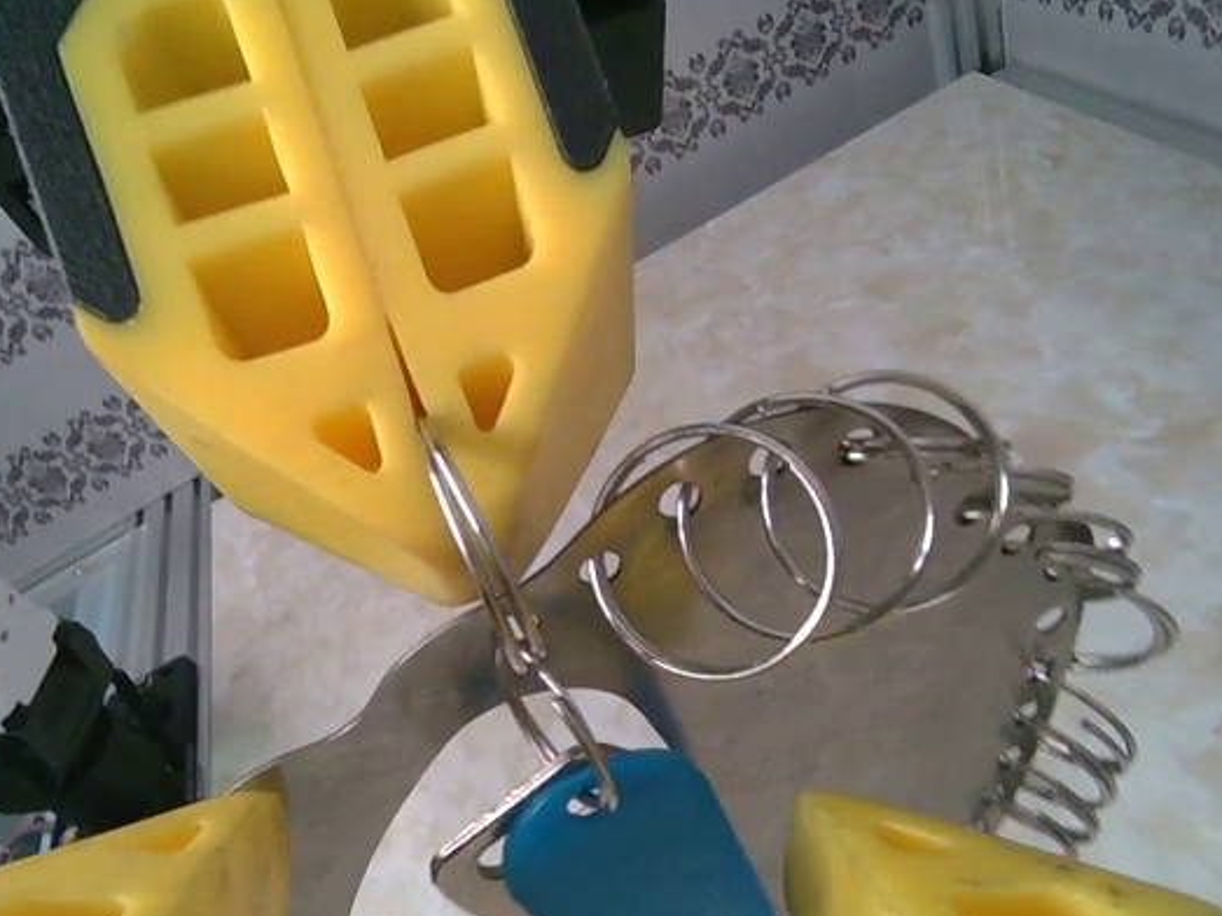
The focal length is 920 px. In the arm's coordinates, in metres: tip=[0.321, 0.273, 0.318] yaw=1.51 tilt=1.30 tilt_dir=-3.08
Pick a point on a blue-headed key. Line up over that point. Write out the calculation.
Blue-headed key: pixel (639, 879)
Spot straight below the gripper: (539, 838)
Error right in the image ≈ 0.007 m
Error up in the image ≈ -0.003 m
Image right, in the arm's axes = (cos(yaw), sin(yaw)) = (cos(1.51), sin(1.51)) = (0.061, 0.998)
Image up, in the arm's axes = (-sin(yaw), cos(yaw)) = (-0.998, 0.061)
Move = error right * image right + error up * image up = 0.007 * (0.061, 0.998) + (-0.003) * (-0.998, 0.061) = (0.003, 0.007) m
Target = tip + move = (0.321, 0.273) + (0.003, 0.007) = (0.324, 0.280) m
Distance to move = sqrt(0.003^2 + 0.007^2) = 0.008 m
Lined up to begin with (within 0.02 m)? 0.008 < 0.02, so yes
